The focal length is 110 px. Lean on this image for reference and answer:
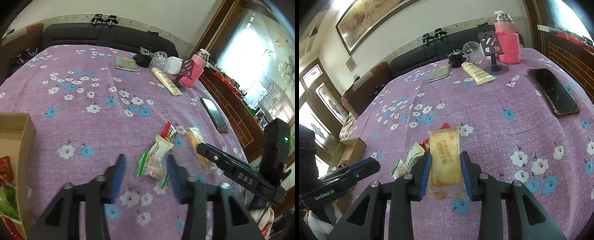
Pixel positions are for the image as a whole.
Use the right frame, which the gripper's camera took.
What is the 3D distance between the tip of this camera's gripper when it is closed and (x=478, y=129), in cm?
7.9

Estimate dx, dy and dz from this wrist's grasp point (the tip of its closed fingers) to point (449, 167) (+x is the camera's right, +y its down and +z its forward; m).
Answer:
(0.002, 0.008, -0.016)

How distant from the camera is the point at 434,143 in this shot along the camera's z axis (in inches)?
5.25

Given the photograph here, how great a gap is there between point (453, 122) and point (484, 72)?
0.562 feet

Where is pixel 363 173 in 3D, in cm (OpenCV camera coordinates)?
(-10.8, 6.3, 10.9)

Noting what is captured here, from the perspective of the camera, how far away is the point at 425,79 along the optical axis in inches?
16.58

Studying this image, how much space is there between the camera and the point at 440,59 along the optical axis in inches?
47.42

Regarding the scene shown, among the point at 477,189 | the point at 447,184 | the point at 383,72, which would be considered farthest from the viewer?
the point at 383,72

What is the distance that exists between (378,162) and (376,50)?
83.72 inches

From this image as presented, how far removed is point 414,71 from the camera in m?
0.575

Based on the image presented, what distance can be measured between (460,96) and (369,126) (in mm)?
329

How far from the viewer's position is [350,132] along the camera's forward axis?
1.290ft

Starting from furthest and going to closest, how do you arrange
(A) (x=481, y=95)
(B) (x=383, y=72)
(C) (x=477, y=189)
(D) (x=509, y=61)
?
(B) (x=383, y=72) → (D) (x=509, y=61) → (A) (x=481, y=95) → (C) (x=477, y=189)

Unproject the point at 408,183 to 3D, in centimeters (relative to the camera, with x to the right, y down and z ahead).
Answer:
(-2.7, 4.2, 7.0)

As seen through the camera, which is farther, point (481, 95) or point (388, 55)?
point (388, 55)

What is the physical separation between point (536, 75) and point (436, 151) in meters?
0.287

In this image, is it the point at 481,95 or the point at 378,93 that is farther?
the point at 378,93

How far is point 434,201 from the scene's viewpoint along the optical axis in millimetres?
128

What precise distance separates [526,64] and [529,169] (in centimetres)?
31.8

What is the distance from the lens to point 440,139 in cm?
13.4

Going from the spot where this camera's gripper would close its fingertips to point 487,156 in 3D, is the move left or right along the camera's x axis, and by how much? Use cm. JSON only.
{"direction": "right", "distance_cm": 5.6}

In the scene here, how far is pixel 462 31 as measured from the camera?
3.401ft

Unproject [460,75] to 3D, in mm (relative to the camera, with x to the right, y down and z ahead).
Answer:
(45, -156, 336)

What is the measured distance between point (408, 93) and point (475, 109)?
0.277 m

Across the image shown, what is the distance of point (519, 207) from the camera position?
0.138ft

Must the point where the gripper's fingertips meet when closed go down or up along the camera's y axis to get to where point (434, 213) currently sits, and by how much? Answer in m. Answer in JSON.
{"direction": "down", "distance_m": 0.081}

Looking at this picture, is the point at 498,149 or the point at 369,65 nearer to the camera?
the point at 498,149
